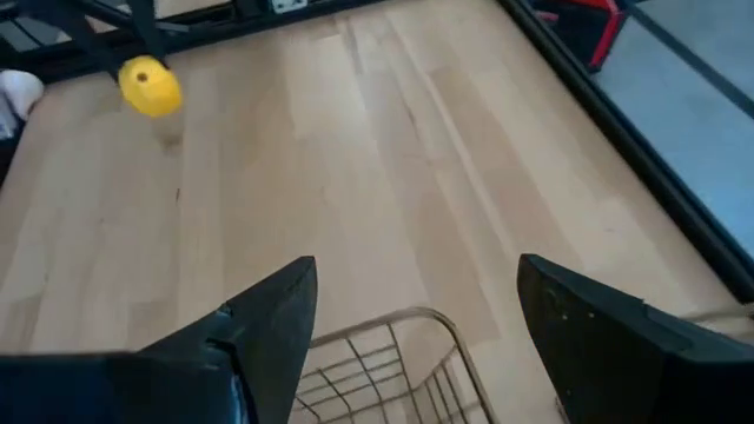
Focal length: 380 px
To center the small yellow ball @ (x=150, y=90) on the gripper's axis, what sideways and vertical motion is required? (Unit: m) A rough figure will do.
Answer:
Left by 0.21 meters, then up by 0.04 meters
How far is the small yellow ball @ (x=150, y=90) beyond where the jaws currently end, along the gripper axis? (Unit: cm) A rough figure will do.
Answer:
Roughly 25 centimeters
